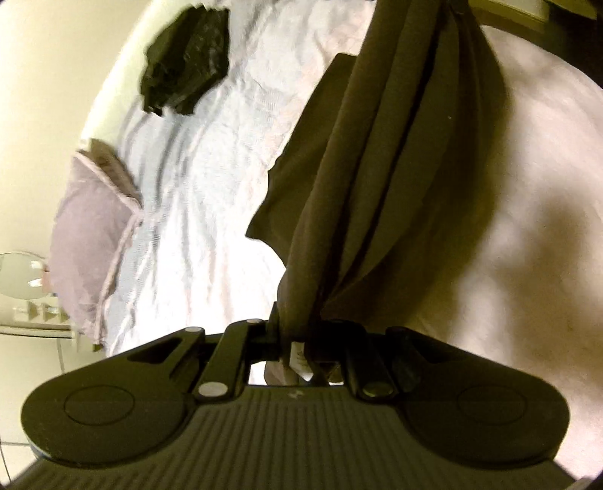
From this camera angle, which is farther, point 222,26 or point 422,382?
point 222,26

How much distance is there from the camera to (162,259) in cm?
62.3

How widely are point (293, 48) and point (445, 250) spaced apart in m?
0.421

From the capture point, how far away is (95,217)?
0.672 meters

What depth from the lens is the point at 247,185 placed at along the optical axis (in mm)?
447

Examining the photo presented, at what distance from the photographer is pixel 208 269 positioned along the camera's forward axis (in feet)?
1.634

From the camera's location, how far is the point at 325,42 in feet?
1.187

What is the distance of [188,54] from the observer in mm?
514

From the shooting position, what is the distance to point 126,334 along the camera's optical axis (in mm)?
752

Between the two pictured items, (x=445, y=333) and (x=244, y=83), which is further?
(x=244, y=83)

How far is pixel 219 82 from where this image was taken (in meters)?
0.533

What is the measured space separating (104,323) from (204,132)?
2.490 ft

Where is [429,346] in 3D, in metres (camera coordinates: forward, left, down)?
(0.080, -0.042, 0.031)

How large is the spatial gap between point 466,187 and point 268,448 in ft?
0.893

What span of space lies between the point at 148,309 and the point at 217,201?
0.390m

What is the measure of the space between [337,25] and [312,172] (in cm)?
27.9

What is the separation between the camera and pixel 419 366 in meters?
0.067

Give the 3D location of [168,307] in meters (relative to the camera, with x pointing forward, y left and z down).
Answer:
(0.594, 0.304, 0.135)

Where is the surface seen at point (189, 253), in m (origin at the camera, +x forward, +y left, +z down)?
(0.548, 0.227, 0.009)

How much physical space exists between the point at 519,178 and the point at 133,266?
0.850m

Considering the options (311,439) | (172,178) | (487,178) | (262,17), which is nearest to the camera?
(311,439)

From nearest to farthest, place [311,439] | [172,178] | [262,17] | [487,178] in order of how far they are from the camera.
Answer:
[311,439]
[487,178]
[262,17]
[172,178]

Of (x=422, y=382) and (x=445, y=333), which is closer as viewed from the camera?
(x=422, y=382)
